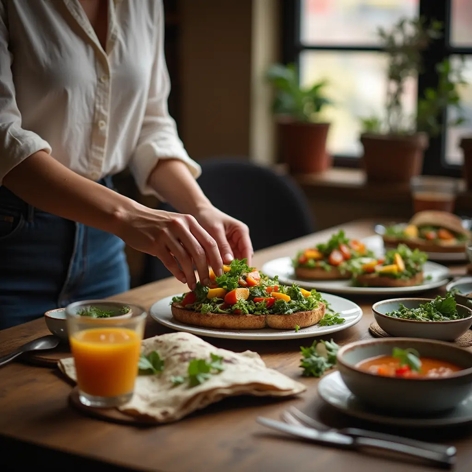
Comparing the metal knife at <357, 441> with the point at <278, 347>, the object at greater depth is the point at <278, 347>.
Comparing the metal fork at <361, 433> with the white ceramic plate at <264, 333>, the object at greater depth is the white ceramic plate.
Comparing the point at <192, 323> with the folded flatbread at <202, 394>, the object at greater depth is the point at <192, 323>.
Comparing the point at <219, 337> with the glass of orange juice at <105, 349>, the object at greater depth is the point at <219, 337>.
